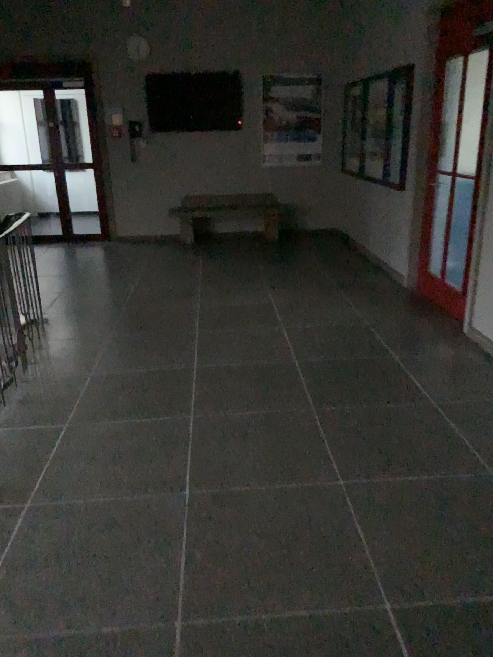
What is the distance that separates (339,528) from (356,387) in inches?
49.3

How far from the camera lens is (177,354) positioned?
12.7ft

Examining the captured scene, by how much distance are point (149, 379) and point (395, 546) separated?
193 cm

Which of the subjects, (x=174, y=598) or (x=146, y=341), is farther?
(x=146, y=341)

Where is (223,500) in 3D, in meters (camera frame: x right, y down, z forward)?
(-0.09, 0.77, 2.34)

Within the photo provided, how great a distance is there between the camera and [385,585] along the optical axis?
1.88 metres

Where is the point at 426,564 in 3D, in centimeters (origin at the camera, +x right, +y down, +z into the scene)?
(65, 87, 196)

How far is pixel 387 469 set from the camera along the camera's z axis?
2.51 metres

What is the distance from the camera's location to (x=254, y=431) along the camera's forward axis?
2863mm

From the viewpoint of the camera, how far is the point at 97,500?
7.76 feet

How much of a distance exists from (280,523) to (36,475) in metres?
1.19

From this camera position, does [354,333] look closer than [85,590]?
No

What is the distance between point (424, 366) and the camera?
11.6 ft

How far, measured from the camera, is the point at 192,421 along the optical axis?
9.80 ft

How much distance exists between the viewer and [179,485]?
2.45 m

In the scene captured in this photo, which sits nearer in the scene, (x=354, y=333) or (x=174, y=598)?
(x=174, y=598)

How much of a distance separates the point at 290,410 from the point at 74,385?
1396mm

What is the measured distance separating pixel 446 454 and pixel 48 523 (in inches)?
71.7

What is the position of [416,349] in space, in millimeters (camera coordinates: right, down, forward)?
(1192, 194, 3812)

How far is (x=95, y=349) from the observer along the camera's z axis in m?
4.00

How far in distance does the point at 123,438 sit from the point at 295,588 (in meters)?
1.28
